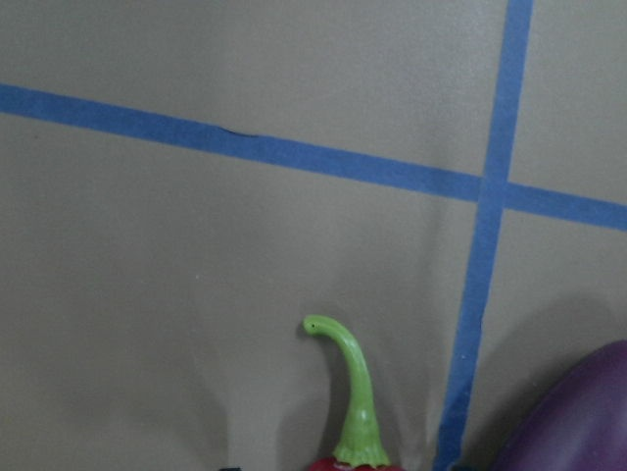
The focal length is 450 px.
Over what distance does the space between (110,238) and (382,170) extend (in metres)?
0.100

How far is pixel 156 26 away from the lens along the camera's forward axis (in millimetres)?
161

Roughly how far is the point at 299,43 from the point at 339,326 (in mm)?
103

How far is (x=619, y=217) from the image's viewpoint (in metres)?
0.174

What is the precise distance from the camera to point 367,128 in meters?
0.167

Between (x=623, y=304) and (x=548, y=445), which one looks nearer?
(x=548, y=445)

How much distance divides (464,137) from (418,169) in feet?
0.070

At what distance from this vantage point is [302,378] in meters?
0.164

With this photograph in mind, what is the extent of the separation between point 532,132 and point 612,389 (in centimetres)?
9.3

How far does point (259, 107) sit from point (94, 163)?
0.200ft

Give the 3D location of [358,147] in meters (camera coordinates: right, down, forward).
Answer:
(0.016, -0.033, 0.166)

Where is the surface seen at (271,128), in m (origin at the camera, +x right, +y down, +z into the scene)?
(-0.015, -0.039, 0.164)

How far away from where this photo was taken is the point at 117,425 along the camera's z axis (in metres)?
0.159

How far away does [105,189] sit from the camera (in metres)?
0.159

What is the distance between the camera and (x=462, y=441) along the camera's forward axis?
0.168 metres

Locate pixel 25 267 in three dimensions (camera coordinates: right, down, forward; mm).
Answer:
(-100, 10, 157)

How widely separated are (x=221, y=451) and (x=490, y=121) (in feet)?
0.510

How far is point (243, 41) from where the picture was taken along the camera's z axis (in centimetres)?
16.4

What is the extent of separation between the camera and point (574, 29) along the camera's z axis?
173mm
